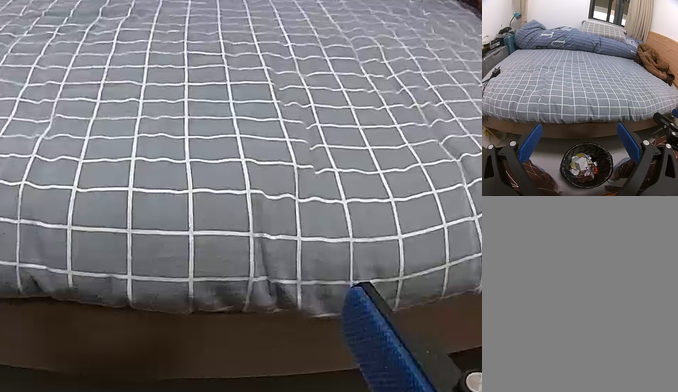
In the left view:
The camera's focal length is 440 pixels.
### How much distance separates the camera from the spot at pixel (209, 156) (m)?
0.399 m

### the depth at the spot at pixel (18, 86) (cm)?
47.0 cm

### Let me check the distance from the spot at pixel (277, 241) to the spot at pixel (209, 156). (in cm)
10.1 cm

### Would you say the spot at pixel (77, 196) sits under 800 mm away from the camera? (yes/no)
Yes

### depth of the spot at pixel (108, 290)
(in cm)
34.1 cm

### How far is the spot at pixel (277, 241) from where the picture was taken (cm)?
36.3 cm

